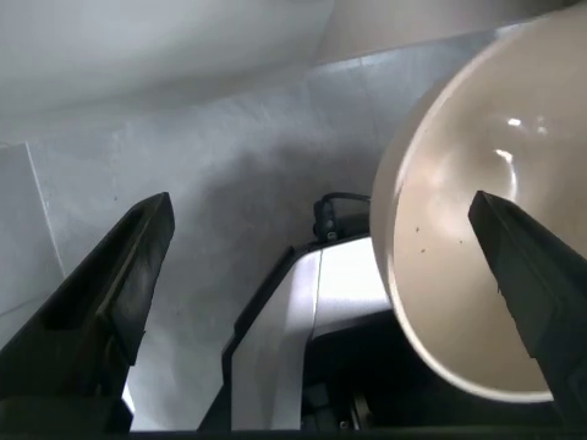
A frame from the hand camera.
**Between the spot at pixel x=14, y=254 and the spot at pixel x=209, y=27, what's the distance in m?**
0.433

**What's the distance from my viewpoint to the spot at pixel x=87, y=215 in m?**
0.639

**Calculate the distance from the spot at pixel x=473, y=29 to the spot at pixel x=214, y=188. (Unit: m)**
0.458

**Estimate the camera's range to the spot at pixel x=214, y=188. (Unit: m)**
0.659

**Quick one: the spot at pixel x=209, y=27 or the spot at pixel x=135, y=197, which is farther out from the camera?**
spot at pixel x=135, y=197

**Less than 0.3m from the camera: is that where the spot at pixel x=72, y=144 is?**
No.

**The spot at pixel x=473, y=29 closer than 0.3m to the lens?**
No.

